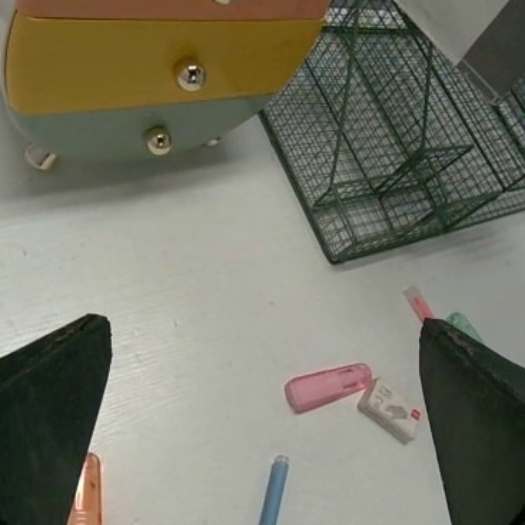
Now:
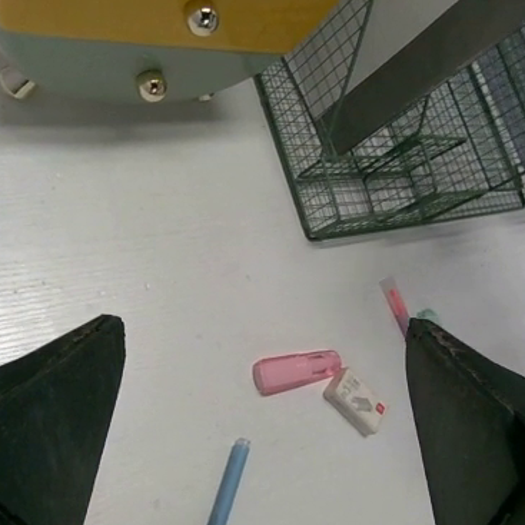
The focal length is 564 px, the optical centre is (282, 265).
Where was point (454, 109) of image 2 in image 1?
[457, 118]
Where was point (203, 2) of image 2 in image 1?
[189, 61]
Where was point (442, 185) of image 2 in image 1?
[458, 192]
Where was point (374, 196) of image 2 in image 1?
[391, 213]
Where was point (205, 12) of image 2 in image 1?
[191, 69]
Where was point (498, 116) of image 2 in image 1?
[507, 116]
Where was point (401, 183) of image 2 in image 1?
[417, 197]
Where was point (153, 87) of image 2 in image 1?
[160, 142]
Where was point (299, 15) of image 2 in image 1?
[282, 56]
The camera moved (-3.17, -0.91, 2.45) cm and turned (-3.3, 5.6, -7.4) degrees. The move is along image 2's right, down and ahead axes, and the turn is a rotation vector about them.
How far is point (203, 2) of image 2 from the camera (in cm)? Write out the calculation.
In image 1: (189, 61)
Lens distortion: small
With the camera's turn undone = (189, 61) rotated by (3.3, -5.6, 7.4) degrees = (159, 5)
Disparity in x = 159 − 203 = -44 px
Pixels from centre = 159 − 282 = -123 px
Depth = (focal length × move right − pixels from centre × move ahead) / disparity = (564 × (-3.17) − (-123) × 2.45) / (-44) = (-1787.88 − (-301.35)) / (-44) = -1486.53 / (-44) = 33.8 cm
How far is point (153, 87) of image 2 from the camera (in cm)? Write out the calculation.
In image 1: (160, 142)
Lens distortion: small
With the camera's turn undone = (160, 142) rotated by (3.3, -5.6, 7.4) degrees = (119, 85)
Disparity in x = 119 − 153 = -34 px
Pixels from centre = 119 − 282 = -163 px
Depth = (focal length × move right − pixels from centre × move ahead) / disparity = (564 × (-3.17) − (-163) × 2.45) / (-34) = (-1787.88 − (-399.35)) / (-34) = -1388.53 / (-34) = 40.8 cm
